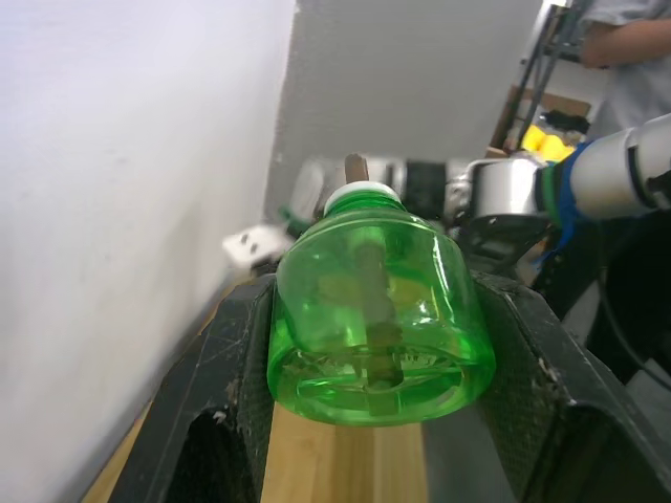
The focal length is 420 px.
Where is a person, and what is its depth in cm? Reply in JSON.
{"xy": [629, 53], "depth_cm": 89.7}
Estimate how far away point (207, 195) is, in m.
0.468
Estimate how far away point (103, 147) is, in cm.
28.4
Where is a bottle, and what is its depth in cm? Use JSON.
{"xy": [367, 314], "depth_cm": 7.3}
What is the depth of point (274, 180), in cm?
71.0
